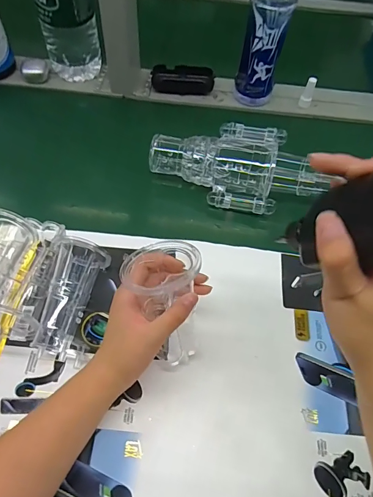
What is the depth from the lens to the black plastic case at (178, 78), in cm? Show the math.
Edge pixels: (151, 79), (214, 80)
Actual size across the view ≈ 11.6 cm
Size in the image = √((214 - 151)² + (80 - 79)²) = 63 px
Focal length ≈ 360 px
Distance from the camera = focal length · actual size / size in the image = 360 · 11.6 / 63 = 66.3 cm
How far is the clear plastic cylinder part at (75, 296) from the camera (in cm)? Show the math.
Edge pixels: (87, 240), (57, 355)
Actual size across the view ≈ 13.6 cm
Size in the image = √((87 - 57)² + (355 - 240)²) = 119 px
Distance from the camera = focal length · actual size / size in the image = 360 · 13.6 / 119 = 41.1 cm
